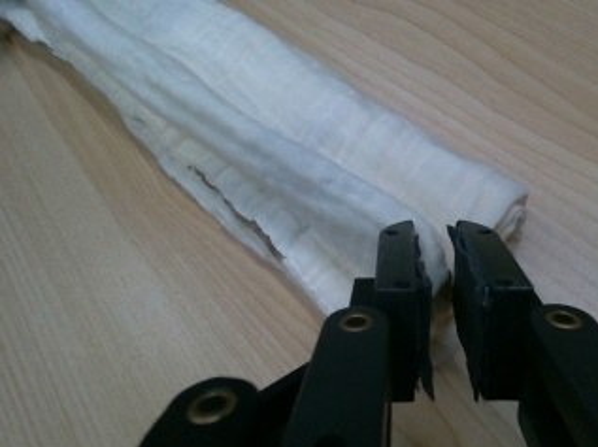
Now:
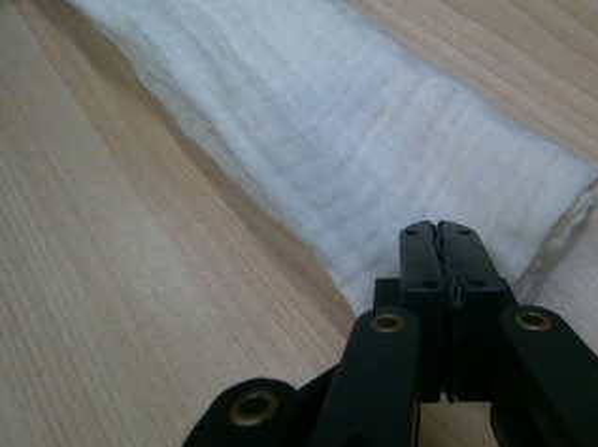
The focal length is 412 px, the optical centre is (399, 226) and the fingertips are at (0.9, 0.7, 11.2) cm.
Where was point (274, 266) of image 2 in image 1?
[244, 288]
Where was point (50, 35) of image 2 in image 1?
[48, 91]
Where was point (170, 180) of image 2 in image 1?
[152, 214]
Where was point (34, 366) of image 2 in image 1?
[17, 390]
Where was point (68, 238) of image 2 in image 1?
[55, 270]
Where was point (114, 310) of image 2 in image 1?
[95, 334]
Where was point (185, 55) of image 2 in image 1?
[169, 101]
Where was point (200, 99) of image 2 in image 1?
[183, 137]
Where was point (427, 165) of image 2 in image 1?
[380, 186]
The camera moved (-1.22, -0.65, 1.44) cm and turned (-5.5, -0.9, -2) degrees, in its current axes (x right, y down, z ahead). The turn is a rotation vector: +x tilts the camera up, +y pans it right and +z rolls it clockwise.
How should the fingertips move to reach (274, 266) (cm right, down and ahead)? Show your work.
In image 1: (244, 288)
Lens distortion: small
With the camera's turn undone = (244, 288) rotated by (5.5, 0.9, 2) degrees = (251, 243)
Parallax in x = 251 - 274 = -23 px
Pixels from centre = 251 - 399 = -148 px
Depth = (focal length · move right - pixels from centre · move ahead) / parallax = (412 · (-1.22) - (-148) · 1.44) / (-23) = (-502.64 - (-213.12)) / (-23) = -289.52 / (-23) = 12.6 cm
Right of the camera = (x - centre x) · depth / focal length = (274 - 399) · 12.6 / 412 = -3.8 cm
Down from the camera = (y - centre y) · depth / focal length = (266 - 226) · 12.6 / 412 = 1.2 cm
From the fingertips = (right, down, depth) - fingertips = (-3.8, 1.2, 12.6) - (0.9, 0.7, 11.2) = (-4.7, 0.5, 1.4) cm
Is that point where the fingertips would close? maybe
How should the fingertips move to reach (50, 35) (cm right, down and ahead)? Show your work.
In image 1: (48, 91)
Lens distortion: small
With the camera's turn undone = (48, 91) rotated by (5.5, 0.9, 2) degrees = (52, 35)
Parallax in x = 52 - 50 = 2 px, too small to triangulate
Estimated depth ≈ 17.2 cm
Right of the camera ≈ -14.7 cm
Down from the camera ≈ -8.1 cm
From the fingertips = (right, down, depth) - fingertips = (-14.7, -8.1, 17.2) - (0.9, 0.7, 11.2) = (-15.6, -8.8, 6.0) cm
Is that point where the fingertips would close? no
